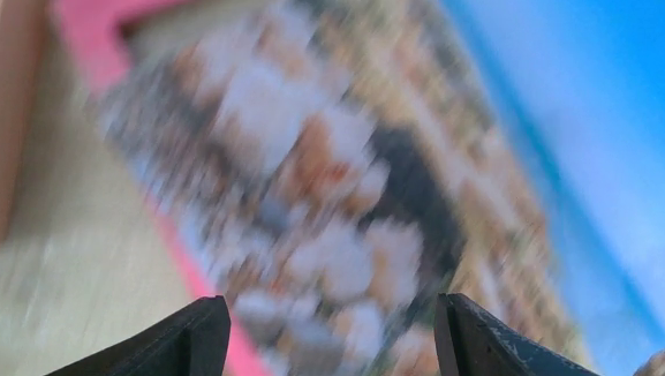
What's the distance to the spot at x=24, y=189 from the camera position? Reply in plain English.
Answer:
The camera is separated from the spot at x=24, y=189 by 25.8 centimeters.
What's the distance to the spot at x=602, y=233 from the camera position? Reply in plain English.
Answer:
The camera is separated from the spot at x=602, y=233 by 28.8 centimeters.
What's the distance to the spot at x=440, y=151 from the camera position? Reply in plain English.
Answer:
The camera is separated from the spot at x=440, y=151 by 28.1 centimeters.
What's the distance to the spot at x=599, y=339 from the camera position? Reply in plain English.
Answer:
The camera is separated from the spot at x=599, y=339 by 28.2 centimeters.
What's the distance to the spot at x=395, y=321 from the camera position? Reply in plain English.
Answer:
The camera is separated from the spot at x=395, y=321 by 26.1 centimeters.
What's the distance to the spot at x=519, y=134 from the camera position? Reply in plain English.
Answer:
The camera is separated from the spot at x=519, y=134 by 28.6 centimeters.
